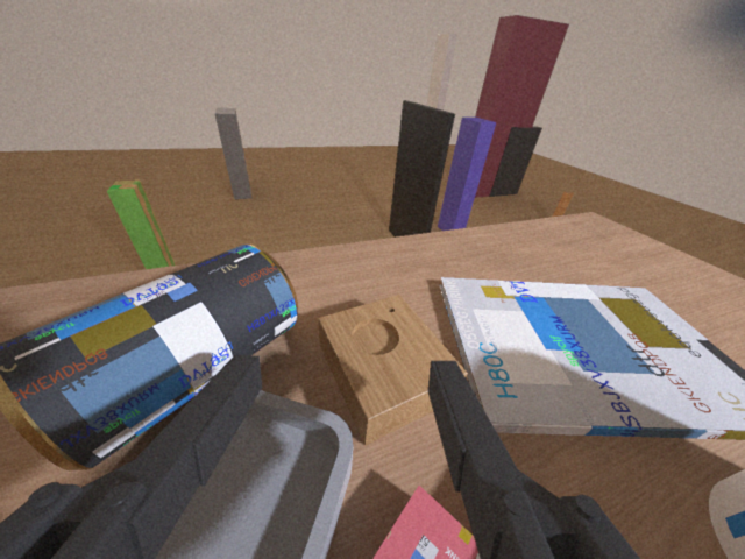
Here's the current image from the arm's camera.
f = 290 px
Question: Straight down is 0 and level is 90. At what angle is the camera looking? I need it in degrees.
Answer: 53

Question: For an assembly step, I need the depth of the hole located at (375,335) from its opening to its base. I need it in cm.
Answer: 0.5

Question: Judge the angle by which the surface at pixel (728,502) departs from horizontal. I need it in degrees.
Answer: 89

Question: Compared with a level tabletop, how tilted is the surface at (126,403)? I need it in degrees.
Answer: 74

